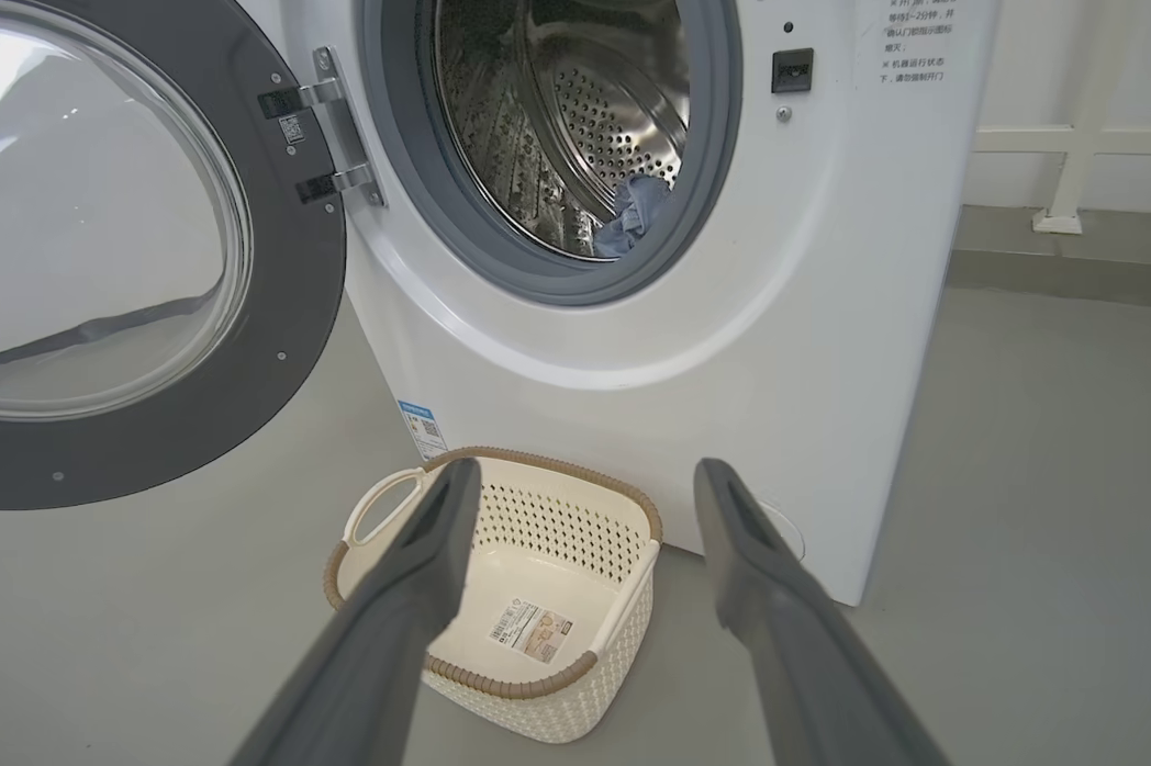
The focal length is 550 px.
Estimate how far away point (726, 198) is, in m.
0.347
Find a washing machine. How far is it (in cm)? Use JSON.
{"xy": [171, 164], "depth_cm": 38.8}
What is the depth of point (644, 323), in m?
0.439
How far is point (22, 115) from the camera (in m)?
0.328
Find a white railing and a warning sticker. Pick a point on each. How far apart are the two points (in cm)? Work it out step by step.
White railing: pixel (1084, 138), depth ~ 77.5 cm
Warning sticker: pixel (533, 630), depth ~ 52.6 cm
Offset in the image plane ~ 101.0 cm
Depth offset = 77.5 - 52.6 = 24.9 cm
Distance = sqrt(offset in the image plane**2 + depth offset**2) = sqrt(101.0**2 + 24.9**2) = 104.0 cm
